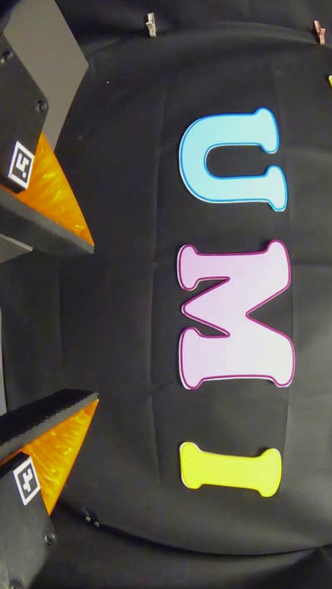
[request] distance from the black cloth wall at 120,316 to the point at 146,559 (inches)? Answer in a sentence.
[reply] Measured point to point, the black cloth wall at 120,316 and the point at 146,559 are 23.6 inches apart.
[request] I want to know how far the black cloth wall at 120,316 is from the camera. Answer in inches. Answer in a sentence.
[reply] From where the picture was taken, the black cloth wall at 120,316 is about 20.8 inches away.
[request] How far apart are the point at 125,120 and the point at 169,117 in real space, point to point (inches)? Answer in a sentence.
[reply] In the real scene, the point at 125,120 and the point at 169,117 are separated by 4.6 inches, point to point.
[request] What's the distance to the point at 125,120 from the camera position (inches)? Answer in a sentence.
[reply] Measured from the camera, the point at 125,120 is 21.1 inches away.
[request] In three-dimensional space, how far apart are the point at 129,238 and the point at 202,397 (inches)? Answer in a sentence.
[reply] Measured in 3D, the distance from the point at 129,238 to the point at 202,397 is 13.3 inches.
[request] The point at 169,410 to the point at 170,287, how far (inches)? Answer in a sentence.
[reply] Measured in 3D, the distance from the point at 169,410 to the point at 170,287 is 9.1 inches.
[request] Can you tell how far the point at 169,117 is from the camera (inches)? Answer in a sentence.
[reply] From the look of it, the point at 169,117 is 19.9 inches from the camera.
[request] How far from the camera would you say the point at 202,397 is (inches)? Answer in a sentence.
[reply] The estimated depth of the point at 202,397 from the camera is 18.7 inches.
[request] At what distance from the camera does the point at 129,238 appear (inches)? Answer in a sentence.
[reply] From the look of it, the point at 129,238 is 20.9 inches from the camera.
